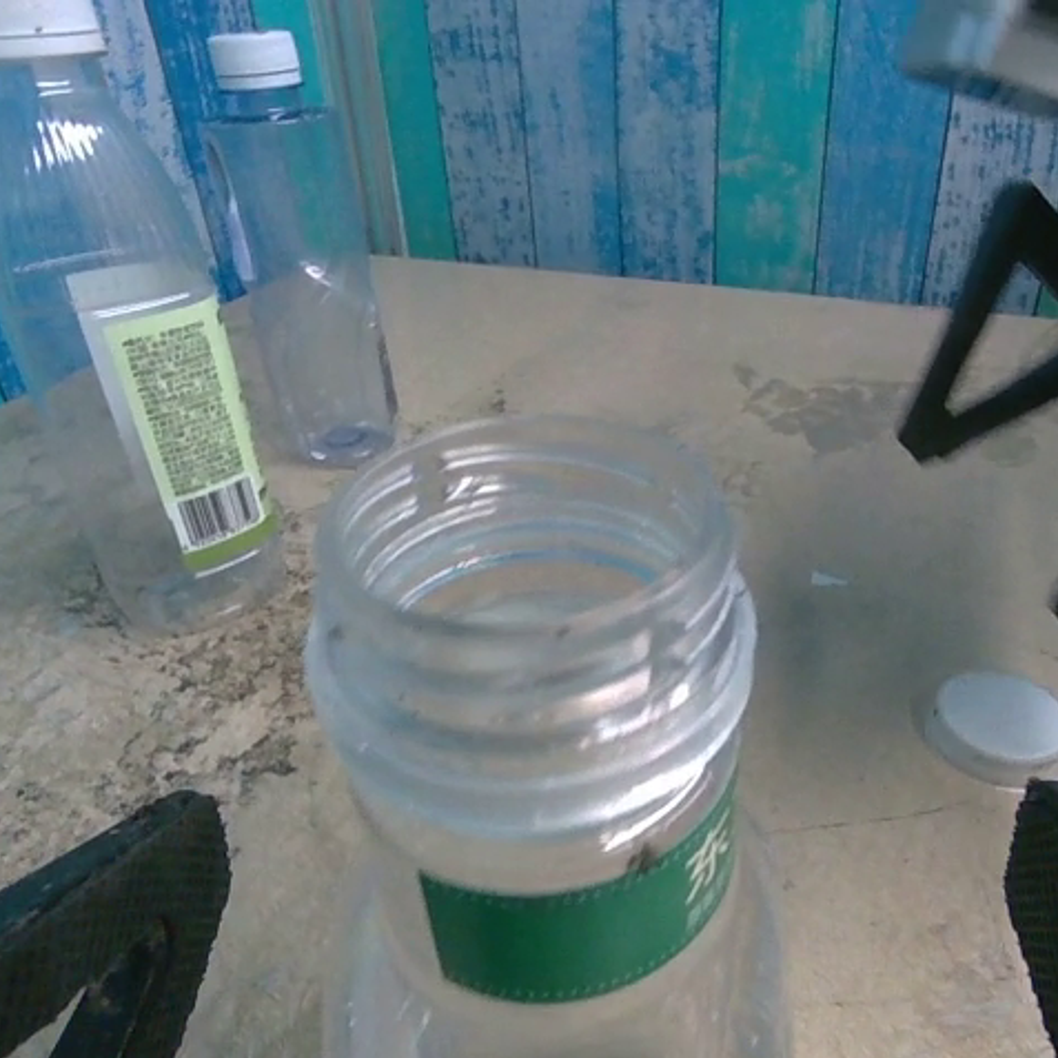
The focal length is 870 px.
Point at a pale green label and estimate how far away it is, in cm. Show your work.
Location: (174, 364)
Edges: (144, 450), (247, 420)
Size in pixels = sqrt((247 - 144)^2 + (450 - 420)^2) = 107 px
True size: about 3.3 cm
Distance from the camera = focal length * true size / size in pixels = 870 * 3.3 / 107 = 26.8 cm
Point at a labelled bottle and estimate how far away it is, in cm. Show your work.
Location: (89, 256)
Edges: (6, 334), (207, 258)
Size in pixels = sqrt((207 - 6)^2 + (334 - 258)^2) = 215 px
True size: about 6.1 cm
Distance from the camera = focal length * true size / size in pixels = 870 * 6.1 / 215 = 24.7 cm
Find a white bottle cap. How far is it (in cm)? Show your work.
Location: (247, 60)
Edges: (214, 63), (299, 58)
Size in pixels = sqrt((299 - 214)^2 + (63 - 58)^2) = 85 px
True size: about 3.1 cm
Distance from the camera = focal length * true size / size in pixels = 870 * 3.1 / 85 = 31.7 cm
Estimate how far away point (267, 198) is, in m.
0.350
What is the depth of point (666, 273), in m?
0.720
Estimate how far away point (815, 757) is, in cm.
25.8
